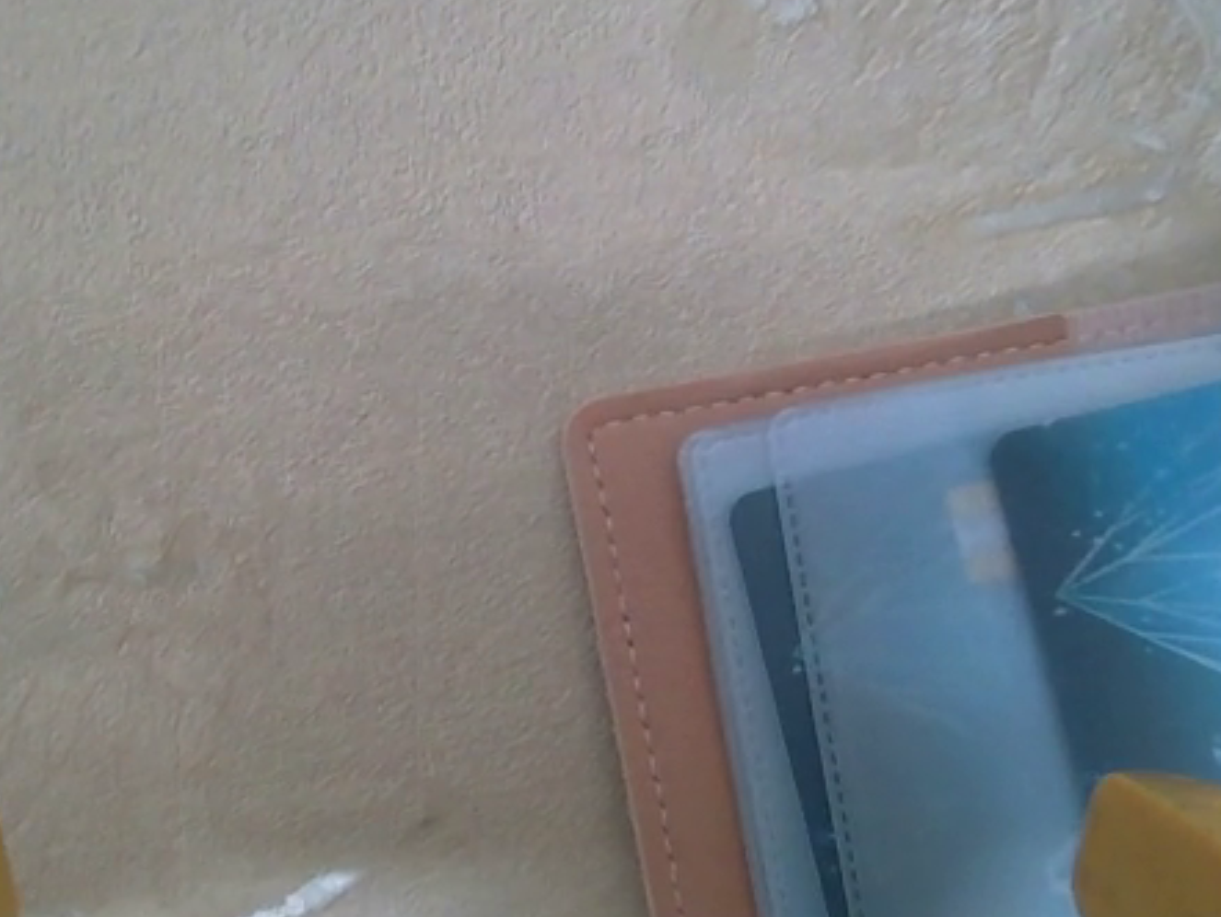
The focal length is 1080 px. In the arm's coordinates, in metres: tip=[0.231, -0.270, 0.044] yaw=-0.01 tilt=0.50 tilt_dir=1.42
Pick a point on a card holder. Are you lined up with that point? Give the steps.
Card holder: pixel (631, 669)
Spot straight below the gripper: (511, 752)
Offset right in the image ≈ 0.014 m
Offset up in the image ≈ 0.009 m
Image right, in the arm's axes = (cos(yaw), sin(yaw)) = (cos(-0.01), sin(-0.01)) = (1.000, -0.010)
Image up, in the arm's axes = (-sin(yaw), cos(yaw)) = (0.010, 1.000)
Move = offset right × image right + offset up × image up = 0.014 × (1.000, -0.010) + 0.009 × (0.010, 1.000) = (0.014, 0.009) m
New position = tip + move = (0.231, -0.270) + (0.014, 0.009) = (0.245, -0.261) m
Length of the move = √(0.014² + 0.009²) = 0.017 m
Lined up (within 0.02 m)? 0.017 < 0.02, so yes
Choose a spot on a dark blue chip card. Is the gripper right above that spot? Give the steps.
Dark blue chip card: pixel (1197, 586)
Spot straight below the gripper: (511, 752)
Offset right in the image ≈ 0.075 m
Offset up in the image ≈ 0.019 m
Image right, in the arm's axes = (cos(yaw), sin(yaw)) = (cos(-0.01), sin(-0.01)) = (1.000, -0.010)
Image up, in the arm's axes = (-sin(yaw), cos(yaw)) = (0.010, 1.000)
Move = offset right × image right + offset up × image up = 0.075 × (1.000, -0.010) + 0.019 × (0.010, 1.000) = (0.075, 0.018) m
New position = tip + move = (0.231, -0.270) + (0.075, 0.018) = (0.306, -0.252) m
Length of the move = √(0.075² + 0.018²) = 0.077 m
Lined up (within 0.02 m)? 0.077 ≥ 0.02, so no
